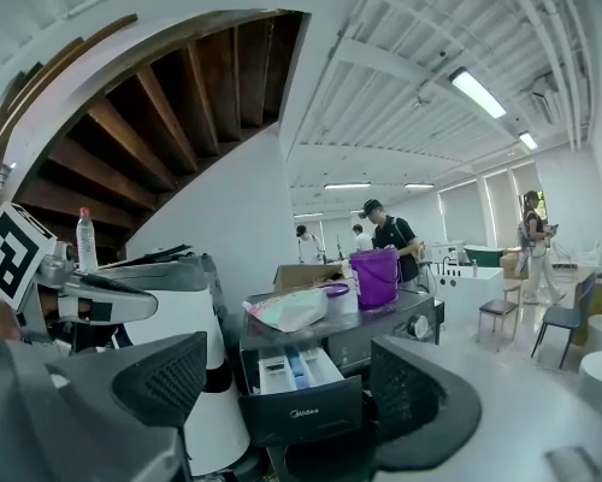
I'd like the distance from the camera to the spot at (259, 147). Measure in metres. 1.81 m
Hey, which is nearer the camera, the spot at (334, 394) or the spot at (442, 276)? the spot at (334, 394)
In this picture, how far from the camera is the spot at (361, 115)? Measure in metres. 2.04 m
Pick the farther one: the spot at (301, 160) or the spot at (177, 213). the spot at (301, 160)
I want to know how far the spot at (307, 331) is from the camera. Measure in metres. 0.41 m
